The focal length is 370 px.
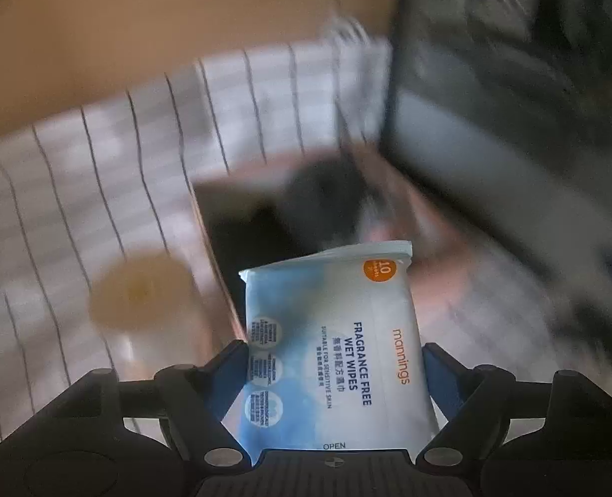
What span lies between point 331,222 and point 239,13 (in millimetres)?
237

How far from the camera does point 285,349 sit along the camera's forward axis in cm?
12.6

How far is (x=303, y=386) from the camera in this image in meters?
0.12

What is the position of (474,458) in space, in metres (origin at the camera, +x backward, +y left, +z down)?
(-0.055, -0.030, 0.039)

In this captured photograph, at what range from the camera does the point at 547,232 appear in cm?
29.6

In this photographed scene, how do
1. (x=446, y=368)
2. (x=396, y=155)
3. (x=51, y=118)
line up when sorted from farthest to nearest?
(x=396, y=155)
(x=51, y=118)
(x=446, y=368)

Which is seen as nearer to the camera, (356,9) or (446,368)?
(446,368)

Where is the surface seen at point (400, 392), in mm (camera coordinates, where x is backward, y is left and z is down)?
(-116, -31, 48)

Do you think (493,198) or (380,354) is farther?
(493,198)

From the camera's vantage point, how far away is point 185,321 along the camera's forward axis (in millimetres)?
214

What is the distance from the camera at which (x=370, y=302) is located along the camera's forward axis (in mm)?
137

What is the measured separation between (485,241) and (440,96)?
15.8cm

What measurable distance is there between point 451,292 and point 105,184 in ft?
1.11

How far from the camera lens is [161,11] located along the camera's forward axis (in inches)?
11.07

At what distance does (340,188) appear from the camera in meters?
0.30

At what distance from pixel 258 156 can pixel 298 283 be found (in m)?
0.29

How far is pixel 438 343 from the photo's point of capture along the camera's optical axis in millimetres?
281

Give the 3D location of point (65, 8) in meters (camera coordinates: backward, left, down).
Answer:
(-0.225, 0.218, -0.211)

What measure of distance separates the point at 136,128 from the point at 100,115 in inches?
1.68

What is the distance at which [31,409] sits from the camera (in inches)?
9.08

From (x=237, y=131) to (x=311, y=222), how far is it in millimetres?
163

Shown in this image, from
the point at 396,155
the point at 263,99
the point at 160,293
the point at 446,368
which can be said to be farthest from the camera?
the point at 396,155
